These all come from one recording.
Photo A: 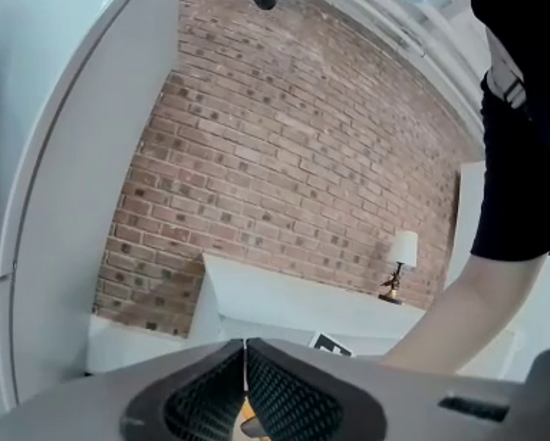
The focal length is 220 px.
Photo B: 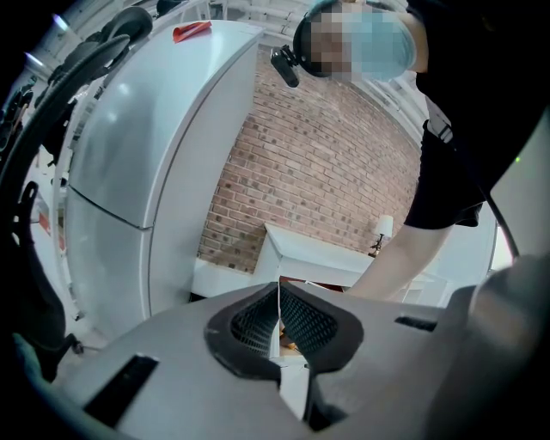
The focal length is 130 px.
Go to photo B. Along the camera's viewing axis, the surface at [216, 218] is 84.9 cm out.
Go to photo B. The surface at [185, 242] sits 53.6 cm from the camera.
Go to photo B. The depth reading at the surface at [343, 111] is 95.4 cm.
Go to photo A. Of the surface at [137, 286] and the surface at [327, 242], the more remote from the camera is the surface at [327, 242].
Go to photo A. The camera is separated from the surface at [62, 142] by 26.8 cm.
